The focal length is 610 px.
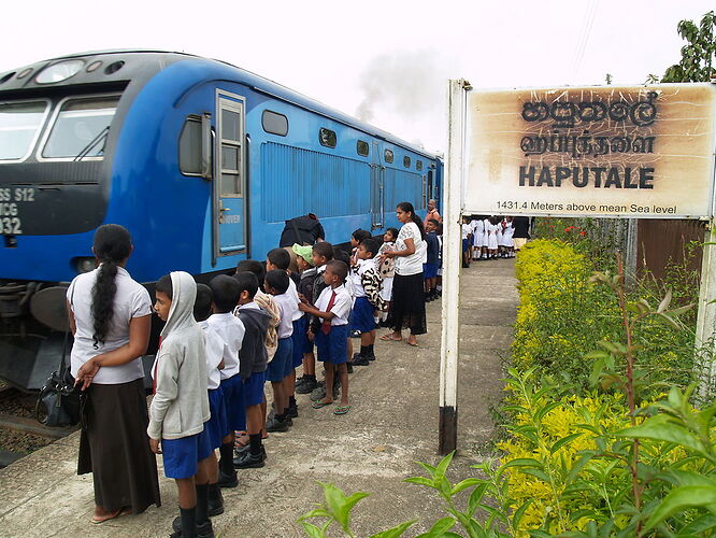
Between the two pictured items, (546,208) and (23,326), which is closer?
(546,208)

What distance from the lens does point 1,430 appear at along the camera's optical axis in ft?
16.5

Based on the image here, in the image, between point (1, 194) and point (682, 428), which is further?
point (1, 194)

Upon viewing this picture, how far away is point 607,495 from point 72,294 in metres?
2.84

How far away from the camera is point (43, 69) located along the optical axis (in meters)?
5.64

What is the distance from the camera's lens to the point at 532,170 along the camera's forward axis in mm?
3809

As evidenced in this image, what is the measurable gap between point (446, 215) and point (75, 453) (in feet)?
9.92

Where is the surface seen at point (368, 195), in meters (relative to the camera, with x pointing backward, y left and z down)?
(-11.50, -0.19, -1.38)

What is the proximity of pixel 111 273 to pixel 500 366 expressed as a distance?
4.39 m

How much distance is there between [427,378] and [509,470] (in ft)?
11.3

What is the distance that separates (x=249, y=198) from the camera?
22.0 ft

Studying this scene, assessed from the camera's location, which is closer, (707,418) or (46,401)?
(707,418)

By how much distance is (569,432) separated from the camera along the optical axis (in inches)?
93.6

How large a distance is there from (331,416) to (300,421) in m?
0.26

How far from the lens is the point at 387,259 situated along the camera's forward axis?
732 centimetres

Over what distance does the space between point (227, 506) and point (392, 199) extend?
34.8 feet

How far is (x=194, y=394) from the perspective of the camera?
3078mm

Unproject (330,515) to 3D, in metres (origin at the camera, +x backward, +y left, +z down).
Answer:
(-1.19, 0.05, 0.48)

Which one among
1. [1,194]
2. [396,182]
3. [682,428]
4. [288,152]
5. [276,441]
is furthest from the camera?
[396,182]

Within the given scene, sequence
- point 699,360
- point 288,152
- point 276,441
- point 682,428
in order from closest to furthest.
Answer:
1. point 682,428
2. point 699,360
3. point 276,441
4. point 288,152

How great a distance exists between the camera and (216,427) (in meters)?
3.44

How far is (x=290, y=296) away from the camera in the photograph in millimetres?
4738

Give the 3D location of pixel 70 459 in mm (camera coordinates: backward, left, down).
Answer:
(-4164, 1951, 1295)
